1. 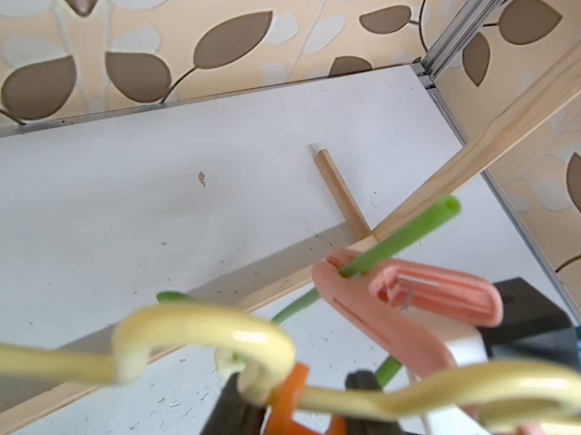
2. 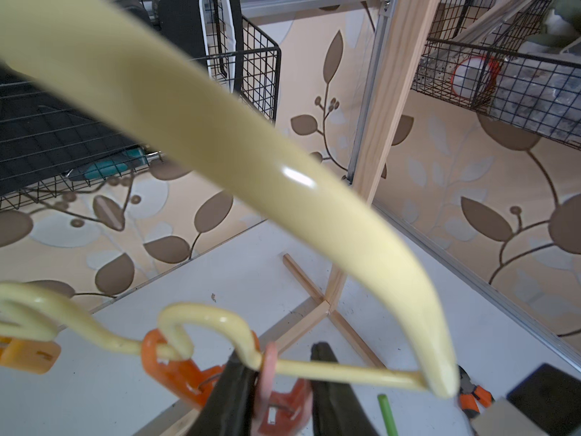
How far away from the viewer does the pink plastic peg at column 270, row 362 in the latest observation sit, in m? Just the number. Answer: 0.078
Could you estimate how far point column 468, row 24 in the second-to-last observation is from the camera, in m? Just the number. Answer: 0.658
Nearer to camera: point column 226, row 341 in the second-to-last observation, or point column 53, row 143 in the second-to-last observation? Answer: point column 226, row 341 in the second-to-last observation
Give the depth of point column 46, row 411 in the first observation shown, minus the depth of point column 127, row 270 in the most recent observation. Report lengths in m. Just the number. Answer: -0.124
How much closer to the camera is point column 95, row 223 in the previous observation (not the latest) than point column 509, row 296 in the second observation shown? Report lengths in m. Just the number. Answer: 0.091
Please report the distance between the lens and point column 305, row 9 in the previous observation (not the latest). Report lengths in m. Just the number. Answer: 0.499
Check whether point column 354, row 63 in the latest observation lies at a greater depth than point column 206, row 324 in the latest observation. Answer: yes
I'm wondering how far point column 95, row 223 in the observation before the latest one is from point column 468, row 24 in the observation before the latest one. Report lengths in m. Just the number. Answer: 0.647
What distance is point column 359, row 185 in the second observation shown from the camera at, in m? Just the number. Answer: 0.258
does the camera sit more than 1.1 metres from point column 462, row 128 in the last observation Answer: no
